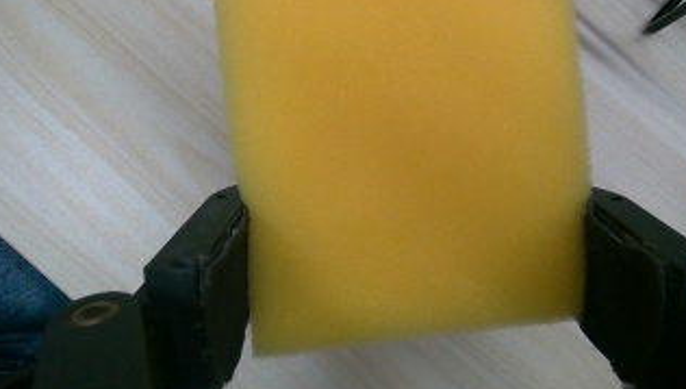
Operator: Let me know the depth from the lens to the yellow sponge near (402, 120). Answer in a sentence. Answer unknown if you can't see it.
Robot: The range from the camera to the yellow sponge near (402, 120) is 0.088 meters.
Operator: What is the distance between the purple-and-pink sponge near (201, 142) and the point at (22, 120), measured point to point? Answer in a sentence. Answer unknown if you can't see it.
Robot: unknown
